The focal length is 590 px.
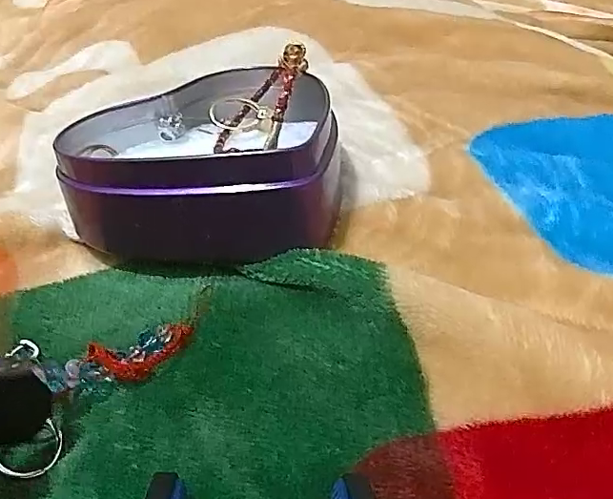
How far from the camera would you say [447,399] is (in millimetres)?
128

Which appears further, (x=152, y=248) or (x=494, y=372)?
(x=152, y=248)

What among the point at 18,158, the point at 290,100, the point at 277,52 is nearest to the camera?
the point at 290,100

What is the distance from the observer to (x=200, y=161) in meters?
0.158

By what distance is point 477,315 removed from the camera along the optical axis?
13.7cm

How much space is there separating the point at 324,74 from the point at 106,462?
203 millimetres

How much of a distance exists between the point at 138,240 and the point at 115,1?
0.803ft

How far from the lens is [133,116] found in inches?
8.45

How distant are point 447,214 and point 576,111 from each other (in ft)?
0.310

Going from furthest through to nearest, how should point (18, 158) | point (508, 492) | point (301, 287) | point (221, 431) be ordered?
point (18, 158), point (301, 287), point (221, 431), point (508, 492)

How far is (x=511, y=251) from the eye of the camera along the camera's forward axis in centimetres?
16.5

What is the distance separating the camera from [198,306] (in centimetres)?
16.5

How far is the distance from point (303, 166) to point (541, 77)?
14.6 cm

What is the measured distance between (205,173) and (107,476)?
0.275 ft

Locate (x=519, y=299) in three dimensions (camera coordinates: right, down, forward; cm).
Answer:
(5.6, 1.1, 14.7)

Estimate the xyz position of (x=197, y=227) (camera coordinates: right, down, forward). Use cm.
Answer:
(-3.1, -0.7, 16.6)

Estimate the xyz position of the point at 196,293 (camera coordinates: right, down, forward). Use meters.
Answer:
(-0.032, 0.013, 0.170)

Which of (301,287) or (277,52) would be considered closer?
(301,287)

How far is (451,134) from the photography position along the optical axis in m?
0.224

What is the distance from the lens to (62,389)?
148 mm

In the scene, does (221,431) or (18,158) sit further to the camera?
(18,158)

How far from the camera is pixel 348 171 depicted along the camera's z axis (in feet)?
0.696

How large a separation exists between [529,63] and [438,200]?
0.118 metres
